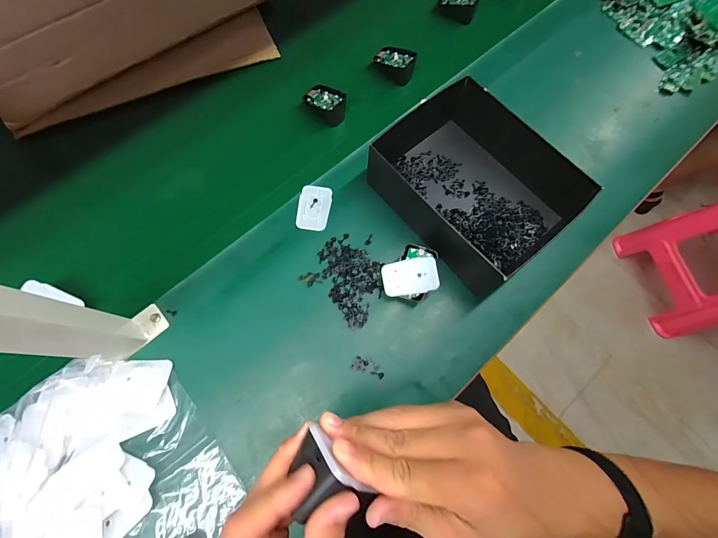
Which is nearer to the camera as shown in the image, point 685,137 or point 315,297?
point 315,297

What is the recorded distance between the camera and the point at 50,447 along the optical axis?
0.373m

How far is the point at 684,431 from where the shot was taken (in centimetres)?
115.7

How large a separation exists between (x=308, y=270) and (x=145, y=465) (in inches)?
11.35

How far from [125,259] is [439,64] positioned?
59.2cm

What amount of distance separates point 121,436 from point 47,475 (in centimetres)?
7.2

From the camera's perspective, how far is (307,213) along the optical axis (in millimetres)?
483

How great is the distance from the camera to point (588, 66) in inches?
23.48

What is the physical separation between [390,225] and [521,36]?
0.435m

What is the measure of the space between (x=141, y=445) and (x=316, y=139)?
1.544 ft

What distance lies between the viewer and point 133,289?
1.534 feet

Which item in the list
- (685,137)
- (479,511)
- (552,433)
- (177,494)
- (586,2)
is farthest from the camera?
(552,433)

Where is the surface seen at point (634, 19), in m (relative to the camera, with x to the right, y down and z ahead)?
(0.512, -0.465, 0.635)

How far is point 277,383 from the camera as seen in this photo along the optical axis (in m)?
0.420

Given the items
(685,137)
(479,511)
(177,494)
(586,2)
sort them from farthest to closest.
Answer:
(586,2)
(685,137)
(177,494)
(479,511)

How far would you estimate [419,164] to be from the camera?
0.514 m

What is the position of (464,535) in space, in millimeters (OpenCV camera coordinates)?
(61, 154, 197)

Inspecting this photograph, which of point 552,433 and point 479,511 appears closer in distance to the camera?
point 479,511

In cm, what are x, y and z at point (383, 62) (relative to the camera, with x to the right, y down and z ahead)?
(4.0, -34.5, 56.9)

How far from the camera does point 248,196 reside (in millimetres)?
520

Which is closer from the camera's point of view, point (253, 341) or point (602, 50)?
point (253, 341)

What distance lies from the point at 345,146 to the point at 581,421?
1224 mm

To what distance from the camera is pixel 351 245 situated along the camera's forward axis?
1.554ft
